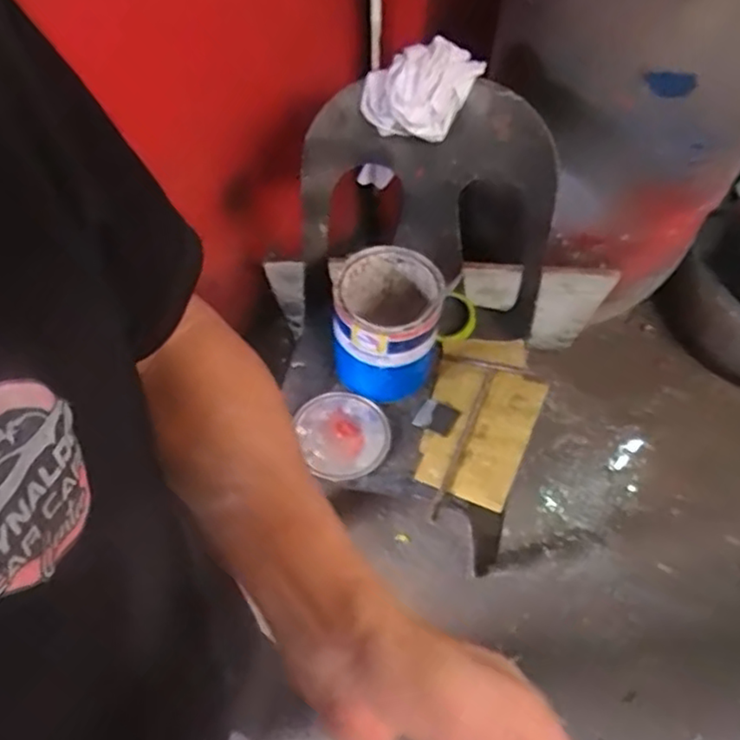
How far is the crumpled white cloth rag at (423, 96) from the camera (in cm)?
94.6
